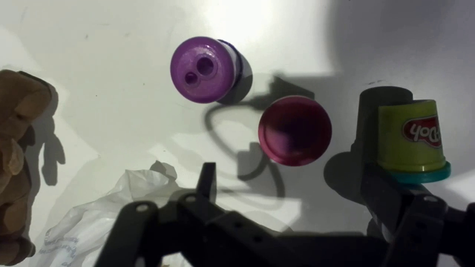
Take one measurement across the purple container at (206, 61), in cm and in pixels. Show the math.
Physical span ≈ 4.4 cm
Opposite edges: (198, 102), (212, 38)
Span in the image = √((212 − 198)² + (102 − 38)²) = 66 px
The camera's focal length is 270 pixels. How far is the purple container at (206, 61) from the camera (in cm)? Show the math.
Depth = focal length × physical span / span in the image = 270 × 4.4 / 66 = 18.0 cm
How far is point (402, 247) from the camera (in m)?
0.080
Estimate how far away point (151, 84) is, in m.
0.253
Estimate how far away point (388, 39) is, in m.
0.213
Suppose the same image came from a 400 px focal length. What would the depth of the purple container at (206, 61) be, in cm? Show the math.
Depth = focal length × physical span / span in the image = 400 × 4.4 / 66 = 26.7 cm
